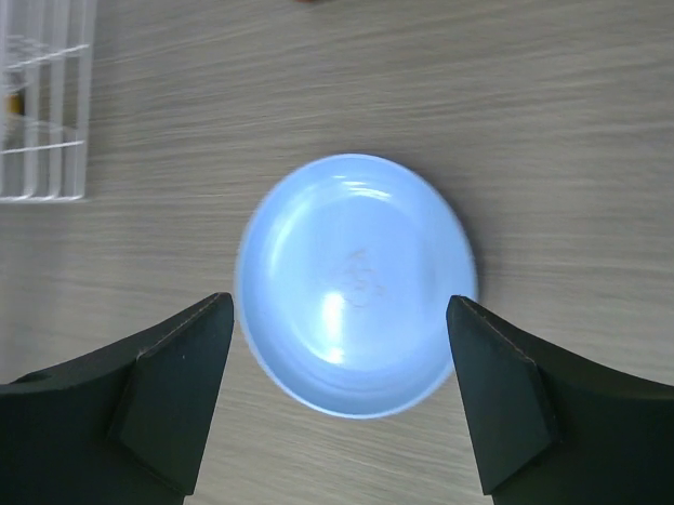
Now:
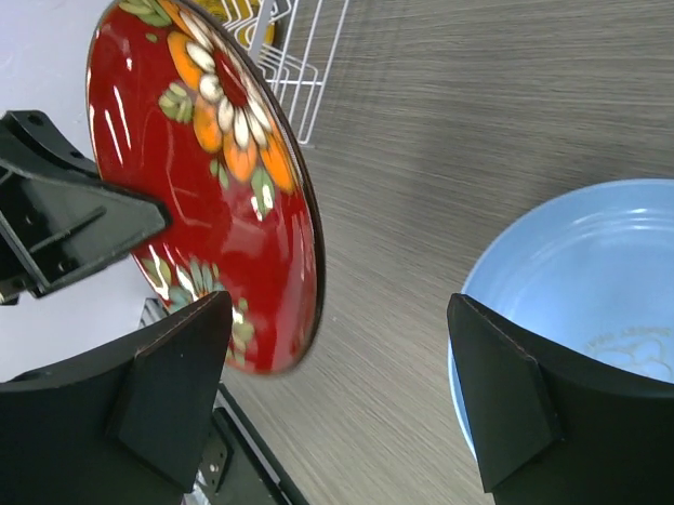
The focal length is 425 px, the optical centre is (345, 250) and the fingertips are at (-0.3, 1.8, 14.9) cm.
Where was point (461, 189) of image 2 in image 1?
[221, 201]
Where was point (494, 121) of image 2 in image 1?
[231, 145]
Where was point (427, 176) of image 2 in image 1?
[193, 198]
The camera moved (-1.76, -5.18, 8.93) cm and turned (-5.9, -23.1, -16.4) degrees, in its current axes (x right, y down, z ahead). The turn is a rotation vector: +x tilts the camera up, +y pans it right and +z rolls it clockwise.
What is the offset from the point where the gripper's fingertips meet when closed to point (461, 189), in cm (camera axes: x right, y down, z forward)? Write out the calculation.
Match in image 1: (221, 201)
Lens distortion: small
Corrected for the turn = (221, 201) rotated by (5.9, 23.1, 16.4) degrees = (418, 149)
Parallax in x = 418 - 461 = -43 px
Pixels from centre = 418 - 345 = 73 px
Depth = (focal length * move right - pixels from centre * move ahead) / parallax = (425 * (-1.76) - 73 * 8.93) / (-43) = (-748 - 651.89) / (-43) = -1399.89 / (-43) = 32.6 cm
Right of the camera = (x - centre x) * depth / focal length = (461 - 345) * 32.6 / 425 = 8.9 cm
Down from the camera = (y - centre y) * depth / focal length = (189 - 250) * 32.6 / 425 = -4.7 cm
From the fingertips = (right, down, depth) - fingertips = (8.9, -4.7, 32.6) - (-0.3, 1.8, 14.9) = (9.2, -6.5, 17.7) cm
Between the fingers? no
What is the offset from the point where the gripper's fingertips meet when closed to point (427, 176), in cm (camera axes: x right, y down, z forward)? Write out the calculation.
Match in image 1: (193, 198)
Lens distortion: small
Corrected for the turn = (193, 198) rotated by (5.9, 23.1, 16.4) degrees = (393, 141)
Parallax in y = 141 - 176 = -35 px
Pixels from centre = 141 - 250 = -109 px
Depth = (focal length * move down - pixels from centre * move ahead) / parallax = (425 * (-5.18) - (-109) * 8.93) / (-35) = (-2201.5 - (-973.37)) / (-35) = -1228.13 / (-35) = 35.1 cm
Right of the camera = (x - centre x) * depth / focal length = (427 - 345) * 35.1 / 425 = 6.8 cm
Down from the camera = (y - centre y) * depth / focal length = (176 - 250) * 35.1 / 425 = -6.1 cm
From the fingertips = (right, down, depth) - fingertips = (6.8, -6.1, 35.1) - (-0.3, 1.8, 14.9) = (7.1, -7.9, 20.2) cm
Between the fingers? no
